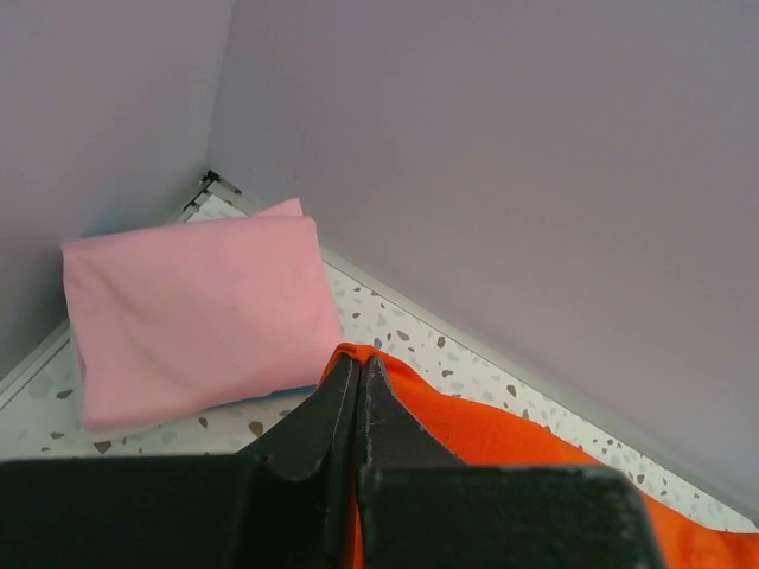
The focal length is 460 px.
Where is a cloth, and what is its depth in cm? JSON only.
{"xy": [196, 317], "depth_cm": 42.0}
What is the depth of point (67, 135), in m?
0.36
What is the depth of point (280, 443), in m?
0.08
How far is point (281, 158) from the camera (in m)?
0.60
